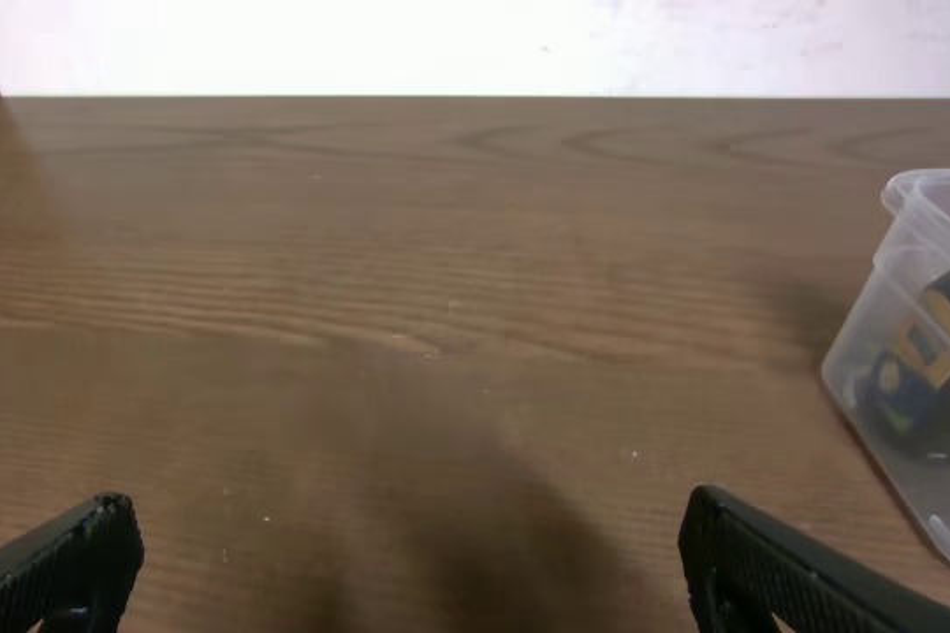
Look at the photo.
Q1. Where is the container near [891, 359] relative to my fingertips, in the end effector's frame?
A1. right by 19.9cm; down by 4.2cm; forward by 12.6cm

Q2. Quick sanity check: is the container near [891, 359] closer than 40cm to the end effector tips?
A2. yes

